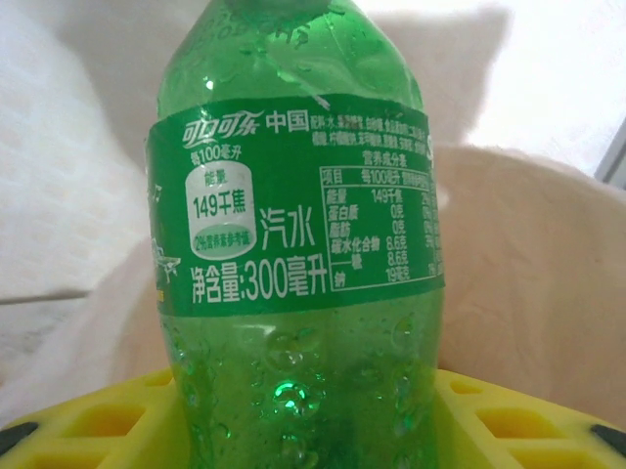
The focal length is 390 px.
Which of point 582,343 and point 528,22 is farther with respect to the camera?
point 528,22

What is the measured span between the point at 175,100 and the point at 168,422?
0.06 metres

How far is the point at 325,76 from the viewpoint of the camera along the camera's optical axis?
0.07 metres

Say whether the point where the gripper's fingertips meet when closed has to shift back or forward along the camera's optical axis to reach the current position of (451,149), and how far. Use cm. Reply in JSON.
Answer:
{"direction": "forward", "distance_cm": 13.9}

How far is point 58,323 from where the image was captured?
53.6 centimetres

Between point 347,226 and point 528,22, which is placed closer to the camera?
point 347,226

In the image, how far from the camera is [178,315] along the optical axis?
68mm

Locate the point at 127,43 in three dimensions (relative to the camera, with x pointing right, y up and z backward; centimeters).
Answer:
(-15.2, 16.0, -31.4)

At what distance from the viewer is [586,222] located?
0.20 m

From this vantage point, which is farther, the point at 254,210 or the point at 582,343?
the point at 582,343

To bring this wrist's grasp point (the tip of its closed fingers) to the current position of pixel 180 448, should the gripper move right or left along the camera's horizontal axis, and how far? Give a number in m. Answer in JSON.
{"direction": "left", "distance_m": 0.025}

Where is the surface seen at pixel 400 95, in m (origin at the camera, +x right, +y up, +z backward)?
(0.017, 0.027, -0.073)

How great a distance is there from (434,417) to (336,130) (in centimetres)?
6.0

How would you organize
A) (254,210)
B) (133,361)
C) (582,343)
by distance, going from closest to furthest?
(254,210) < (133,361) < (582,343)

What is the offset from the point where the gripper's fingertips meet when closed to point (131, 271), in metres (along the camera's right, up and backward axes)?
(-0.087, 0.020, -0.091)

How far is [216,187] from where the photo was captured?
6.3 cm

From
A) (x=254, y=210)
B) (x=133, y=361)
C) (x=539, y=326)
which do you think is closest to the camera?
(x=254, y=210)

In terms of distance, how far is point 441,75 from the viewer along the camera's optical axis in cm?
35.2

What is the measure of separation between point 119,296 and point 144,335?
0.068 ft

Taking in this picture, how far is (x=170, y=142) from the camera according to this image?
0.221 ft

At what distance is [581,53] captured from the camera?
0.34 m

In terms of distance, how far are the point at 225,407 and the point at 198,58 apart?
0.201 ft

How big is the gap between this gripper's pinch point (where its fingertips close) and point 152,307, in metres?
0.12

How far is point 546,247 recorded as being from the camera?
0.23 meters

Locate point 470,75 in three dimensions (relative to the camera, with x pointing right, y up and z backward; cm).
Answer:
(14.6, 15.0, -35.4)

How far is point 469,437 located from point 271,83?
0.07 meters

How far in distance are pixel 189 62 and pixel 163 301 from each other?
4.4 cm
